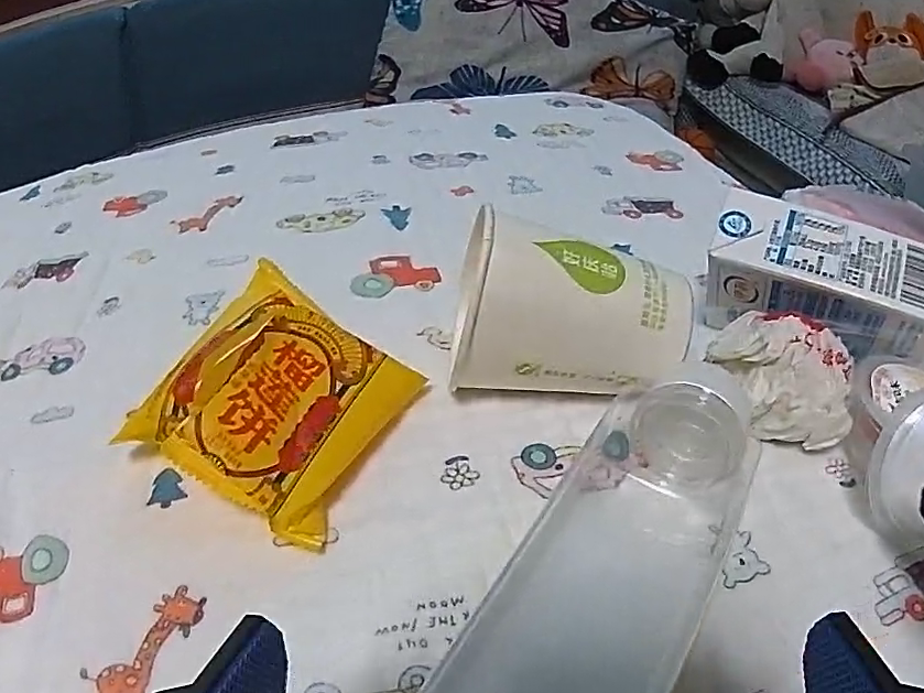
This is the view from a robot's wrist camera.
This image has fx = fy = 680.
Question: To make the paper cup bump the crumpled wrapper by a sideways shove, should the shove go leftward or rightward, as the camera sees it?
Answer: rightward

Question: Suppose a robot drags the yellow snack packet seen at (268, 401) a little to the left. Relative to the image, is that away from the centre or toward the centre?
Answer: away from the centre

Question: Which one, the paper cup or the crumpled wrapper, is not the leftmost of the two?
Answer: the crumpled wrapper

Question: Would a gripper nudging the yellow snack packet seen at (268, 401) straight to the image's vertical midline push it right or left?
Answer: right

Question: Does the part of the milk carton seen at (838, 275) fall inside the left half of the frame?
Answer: no

